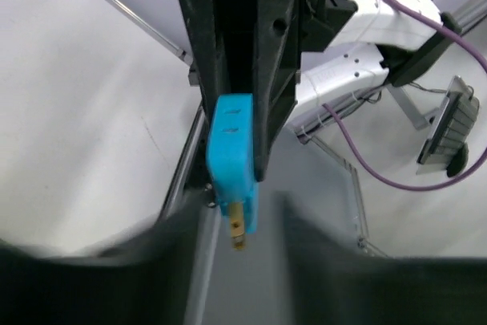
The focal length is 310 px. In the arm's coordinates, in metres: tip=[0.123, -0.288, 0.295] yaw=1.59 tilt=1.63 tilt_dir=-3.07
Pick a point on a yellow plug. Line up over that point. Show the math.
Yellow plug: pixel (235, 209)
Where the gripper would land: (242, 196)
Gap right in the image ≈ -0.005 m
Gap up in the image ≈ -0.012 m
Image right, in the arm's axes = (cos(yaw), sin(yaw)) = (cos(1.59), sin(1.59)) = (-0.019, 1.000)
Image up, in the arm's axes = (-sin(yaw), cos(yaw)) = (-1.000, -0.019)
Move = gap right * image right + gap up * image up = -0.005 * (-0.019, 1.000) + (-0.012) * (-1.000, -0.019) = (0.012, -0.005) m
Target = tip + move = (0.123, -0.288) + (0.012, -0.005) = (0.135, -0.293) m
Distance to move = sqrt(0.012^2 + (-0.005)^2) = 0.013 m
Already lined up (within 0.02 m)? 0.013 < 0.02, so yes
